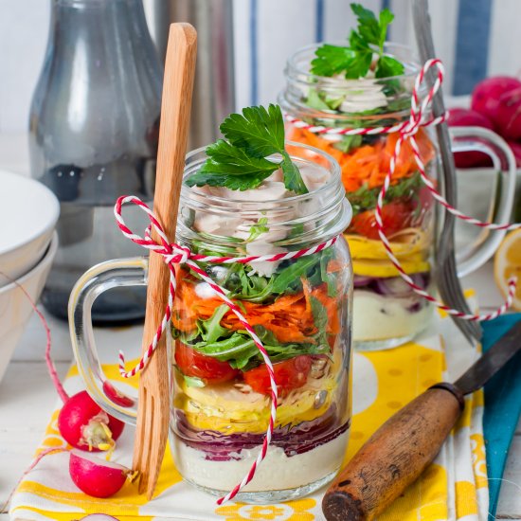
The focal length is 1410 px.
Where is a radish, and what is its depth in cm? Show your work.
Pixel: (80, 413)
Opposite edges: (27, 296), (103, 449)
Span in pixels = √((103 - 27)² + (449 - 296)²) = 171 px
Actual span ≈ 7.2 cm
Distance = focal length · actual span / span in pixels = 1410 · 7.2 / 171 = 59.4 cm
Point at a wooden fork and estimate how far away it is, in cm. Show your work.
Pixel: (156, 262)
Opposite edges: (149, 497), (183, 24)
Span in pixels = √((183 - 149)² + (497 - 24)²) = 474 px
Actual span ≈ 17.6 cm
Distance = focal length · actual span / span in pixels = 1410 · 17.6 / 474 = 52.4 cm
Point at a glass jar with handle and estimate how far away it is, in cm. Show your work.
Pixel: (231, 353)
Opposite edges: (237, 498), (288, 146)
Span in pixels = √((288 - 237)² + (498 - 146)²) = 356 px
Actual span ≈ 13.5 cm
Distance = focal length · actual span / span in pixels = 1410 · 13.5 / 356 = 53.5 cm
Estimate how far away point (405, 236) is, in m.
0.66
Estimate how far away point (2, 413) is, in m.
0.63
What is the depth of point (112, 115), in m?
0.67
